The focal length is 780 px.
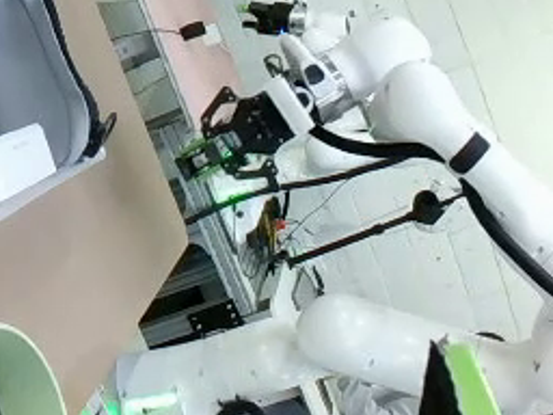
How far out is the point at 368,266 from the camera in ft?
11.68

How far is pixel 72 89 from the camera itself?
702mm

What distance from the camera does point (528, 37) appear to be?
3.21 m

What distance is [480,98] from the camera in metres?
3.30

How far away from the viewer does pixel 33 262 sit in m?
0.72

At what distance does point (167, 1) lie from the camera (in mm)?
2166

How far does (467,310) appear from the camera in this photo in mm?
3567

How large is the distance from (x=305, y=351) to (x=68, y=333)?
38.2 cm

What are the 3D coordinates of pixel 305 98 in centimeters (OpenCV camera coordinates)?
(3.7, -13.2, 95.3)

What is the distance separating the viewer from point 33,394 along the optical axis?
364 millimetres

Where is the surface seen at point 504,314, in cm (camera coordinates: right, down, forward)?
(107.3, 50.6, 355.8)

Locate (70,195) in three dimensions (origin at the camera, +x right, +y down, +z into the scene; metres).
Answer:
(-0.229, -0.012, 0.853)

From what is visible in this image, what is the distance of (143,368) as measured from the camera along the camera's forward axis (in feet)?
3.73

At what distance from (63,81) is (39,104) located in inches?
1.26
